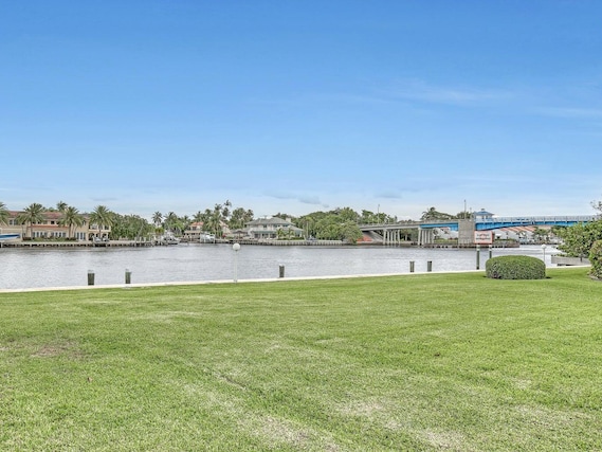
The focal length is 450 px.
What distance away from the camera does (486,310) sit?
8.72m

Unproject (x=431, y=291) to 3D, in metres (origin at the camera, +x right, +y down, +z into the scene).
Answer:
(3.37, 1.71, 11.71)

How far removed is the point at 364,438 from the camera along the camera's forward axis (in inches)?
127

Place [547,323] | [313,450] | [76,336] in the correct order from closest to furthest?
1. [313,450]
2. [76,336]
3. [547,323]

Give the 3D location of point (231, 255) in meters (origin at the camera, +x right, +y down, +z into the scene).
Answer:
(-11.46, 4.88, 72.94)

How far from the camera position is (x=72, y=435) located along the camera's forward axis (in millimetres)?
3180

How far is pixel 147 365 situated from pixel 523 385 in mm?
3841

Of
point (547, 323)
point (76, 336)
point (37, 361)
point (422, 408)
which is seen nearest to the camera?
point (422, 408)

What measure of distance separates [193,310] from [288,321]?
2.15m

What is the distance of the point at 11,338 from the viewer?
6.03 meters

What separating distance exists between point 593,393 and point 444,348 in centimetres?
179

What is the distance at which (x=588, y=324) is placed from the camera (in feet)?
23.7

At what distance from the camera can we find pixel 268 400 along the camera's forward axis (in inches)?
154

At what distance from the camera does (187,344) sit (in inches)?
231

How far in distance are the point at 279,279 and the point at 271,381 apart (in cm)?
1187

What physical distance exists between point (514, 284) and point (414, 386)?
1043cm

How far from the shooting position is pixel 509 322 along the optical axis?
24.6ft

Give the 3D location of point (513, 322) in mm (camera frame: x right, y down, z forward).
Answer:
(3507, 1593, 7495)

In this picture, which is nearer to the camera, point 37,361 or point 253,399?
point 253,399

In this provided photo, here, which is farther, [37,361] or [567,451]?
[37,361]

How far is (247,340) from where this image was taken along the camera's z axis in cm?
614

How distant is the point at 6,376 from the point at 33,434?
1570 millimetres
